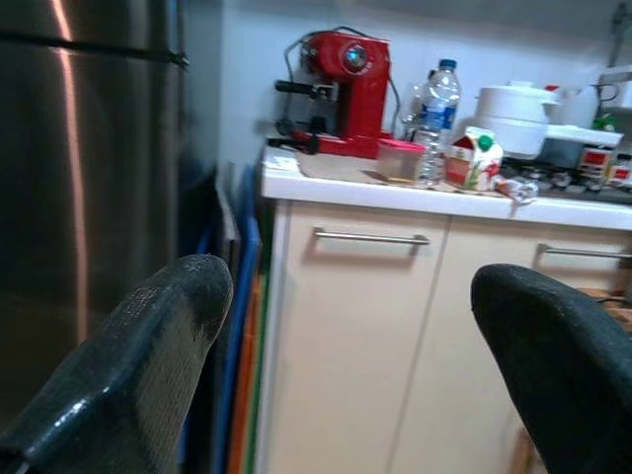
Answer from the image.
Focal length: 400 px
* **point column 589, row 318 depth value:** 2.7 inches
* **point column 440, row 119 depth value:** 27.1 inches
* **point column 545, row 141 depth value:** 41.9 inches
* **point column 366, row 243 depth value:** 27.5 inches
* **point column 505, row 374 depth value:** 3.5 inches
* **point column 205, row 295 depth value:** 3.4 inches
